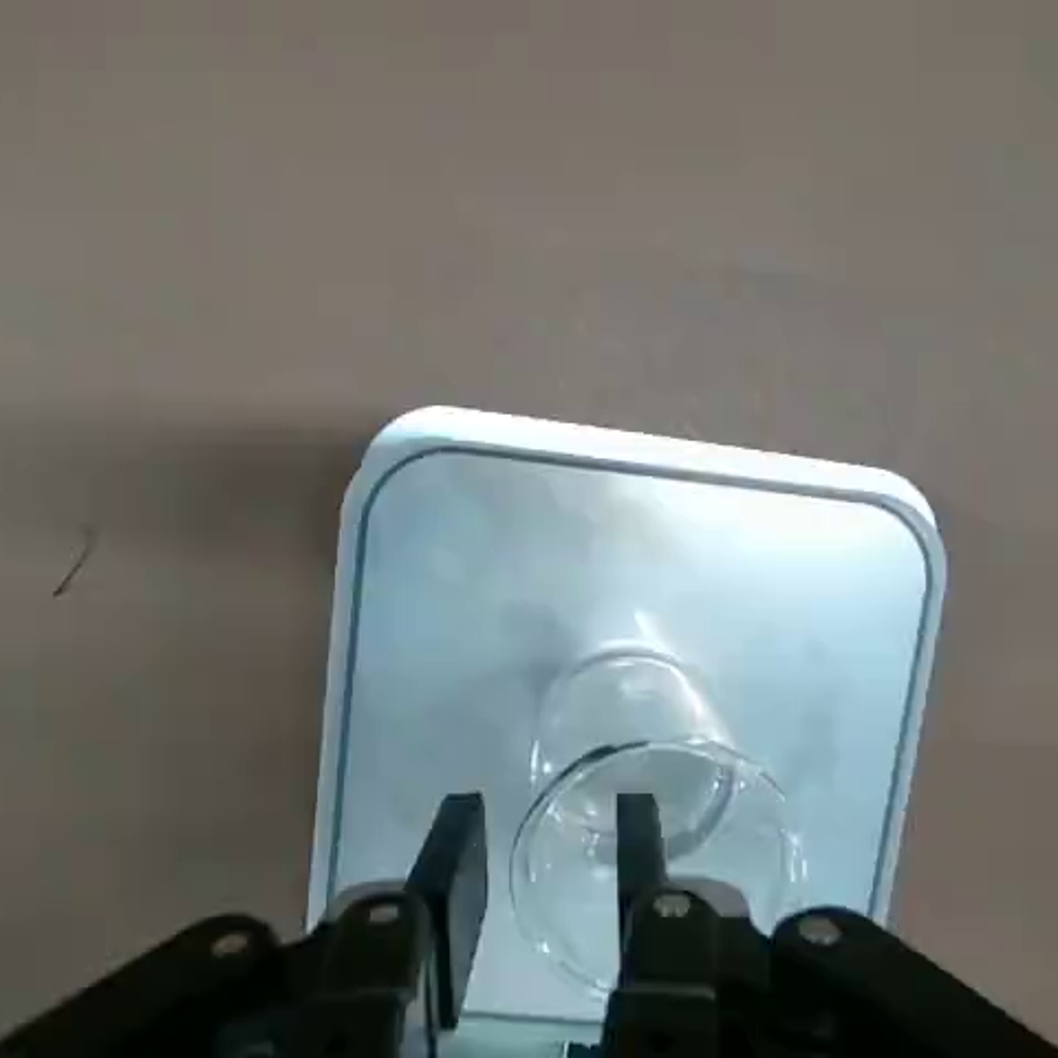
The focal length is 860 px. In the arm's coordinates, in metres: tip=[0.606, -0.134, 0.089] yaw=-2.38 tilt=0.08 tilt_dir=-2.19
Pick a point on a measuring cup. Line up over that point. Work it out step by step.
Measuring cup: pixel (574, 865)
Spot straight below the gripper: (551, 742)
Gap right in the image ≈ 0.005 m
Gap up in the image ≈ -0.027 m
Image right, in the arm's axes = (cos(yaw), sin(yaw)) = (cos(-2.38), sin(-2.38)) = (-0.724, -0.690)
Image up, in the arm's axes = (-sin(yaw), cos(yaw)) = (0.690, -0.724)
Move = gap right × image right + gap up × image up = 0.005 × (-0.724, -0.690) + (-0.027) × (0.690, -0.724) = (-0.022, 0.016) m
Target = tip + move = (0.606, -0.134) + (-0.022, 0.016) = (0.584, -0.118) m
Length of the move = √((-0.022)² + 0.016²) = 0.027 m
Lined up already (within 0.02 m)? 0.027 ≥ 0.02, so no
